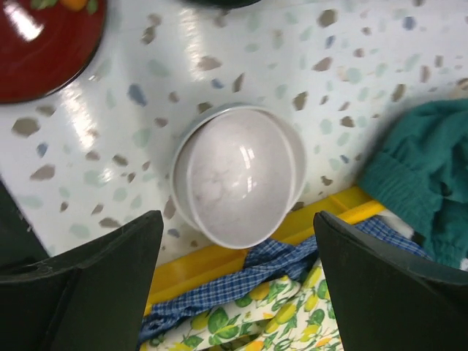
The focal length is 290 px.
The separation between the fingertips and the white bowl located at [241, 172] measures 13 centimeters.
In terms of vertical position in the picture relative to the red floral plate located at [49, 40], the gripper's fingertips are further down.
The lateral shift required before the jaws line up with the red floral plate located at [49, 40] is 13 centimeters left.
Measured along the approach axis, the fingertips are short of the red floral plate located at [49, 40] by 12 centimeters.
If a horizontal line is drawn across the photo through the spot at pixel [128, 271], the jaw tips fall above it.
